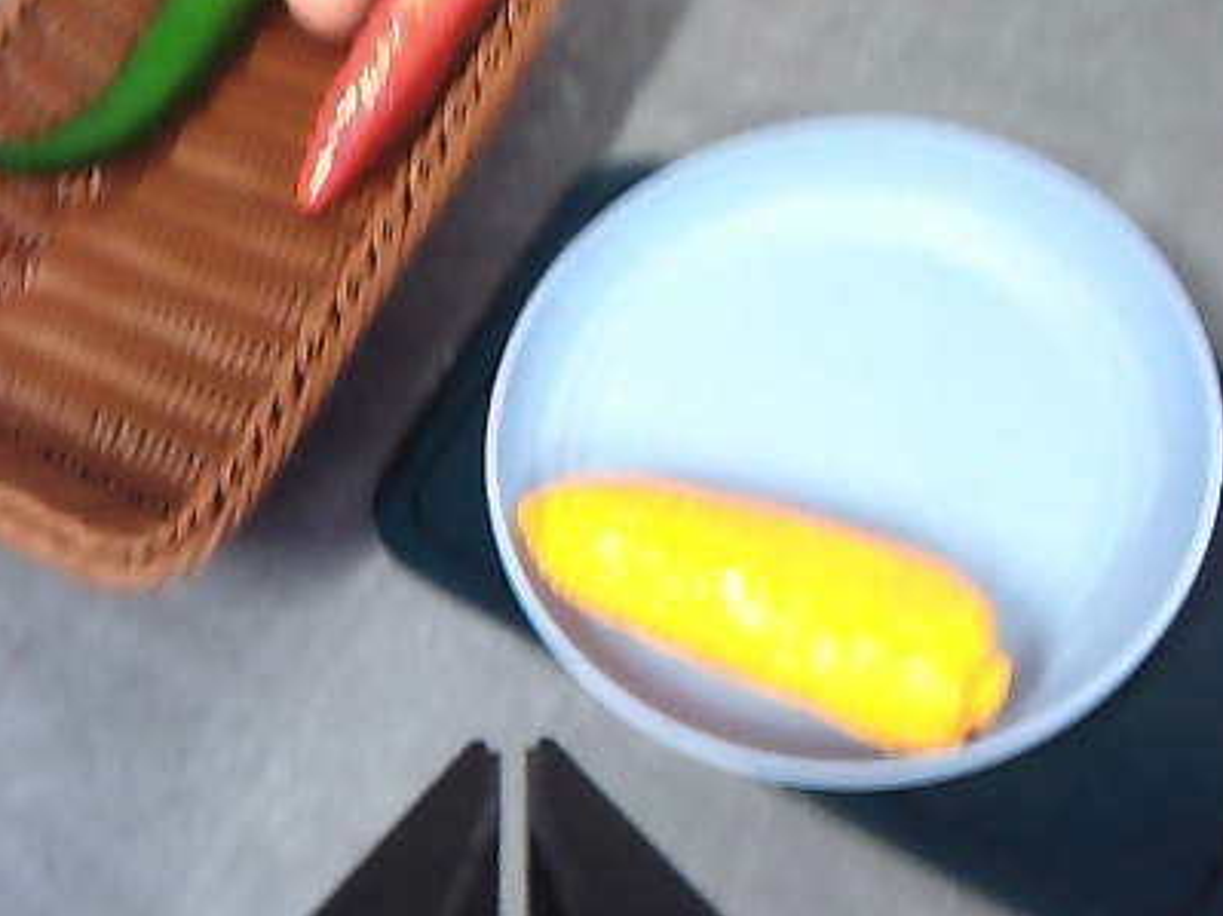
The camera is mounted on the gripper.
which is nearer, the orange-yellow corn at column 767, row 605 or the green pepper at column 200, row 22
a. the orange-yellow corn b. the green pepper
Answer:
a
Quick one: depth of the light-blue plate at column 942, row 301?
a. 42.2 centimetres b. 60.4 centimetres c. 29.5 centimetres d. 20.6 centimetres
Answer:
a
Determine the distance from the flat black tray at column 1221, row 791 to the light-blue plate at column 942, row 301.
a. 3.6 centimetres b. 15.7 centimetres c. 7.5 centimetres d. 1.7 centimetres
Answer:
b
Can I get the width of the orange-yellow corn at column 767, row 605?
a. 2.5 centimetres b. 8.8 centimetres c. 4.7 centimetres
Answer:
c
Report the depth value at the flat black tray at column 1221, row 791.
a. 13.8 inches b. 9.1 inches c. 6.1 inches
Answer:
a
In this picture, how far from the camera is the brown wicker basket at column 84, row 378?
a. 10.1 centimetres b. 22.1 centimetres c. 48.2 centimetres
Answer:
c
